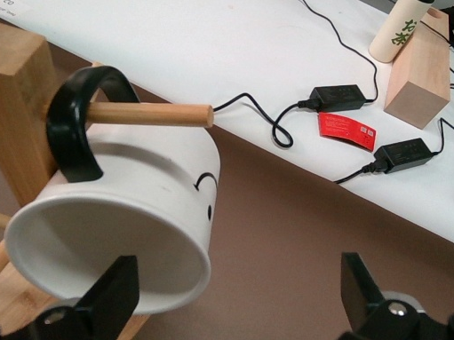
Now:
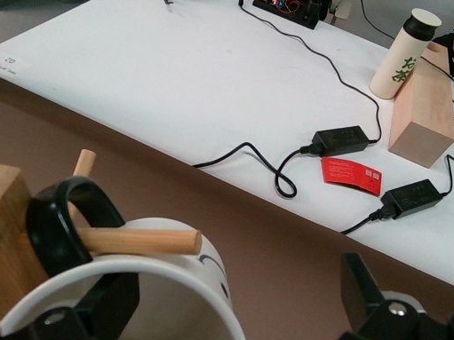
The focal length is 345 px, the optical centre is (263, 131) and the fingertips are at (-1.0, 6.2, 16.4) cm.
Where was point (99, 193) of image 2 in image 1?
[123, 83]
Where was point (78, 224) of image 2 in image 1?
[98, 101]
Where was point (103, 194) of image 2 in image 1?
[126, 84]
